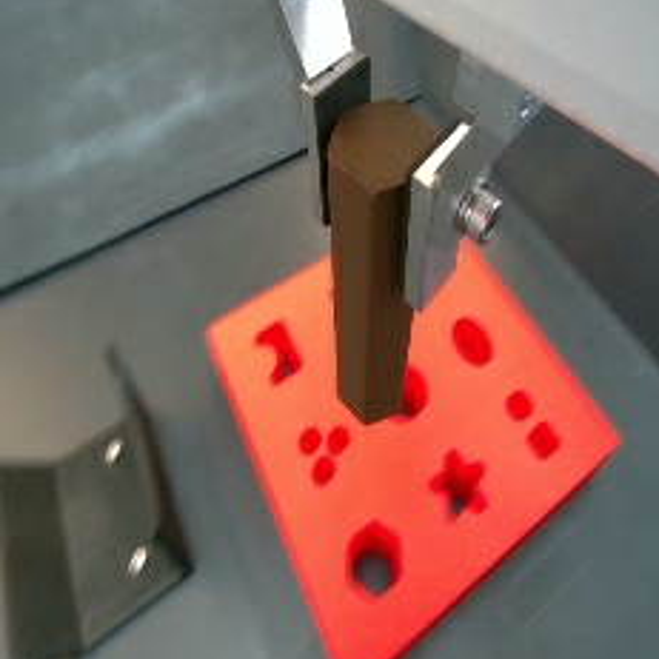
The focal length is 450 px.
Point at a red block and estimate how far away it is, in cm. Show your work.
Position in the image: (492, 432)
Edge pixels: (275, 516), (528, 320)
Size in pixels = sqrt((528 - 275)**2 + (516 - 320)**2) = 320 px
Real size ~ 23.0 cm
Distance = focal length * real size / size in pixels = 450 * 23.0 / 320 = 32.3 cm
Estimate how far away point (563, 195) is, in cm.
44.0
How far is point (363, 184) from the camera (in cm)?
12.1
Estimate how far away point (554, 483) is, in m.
0.30
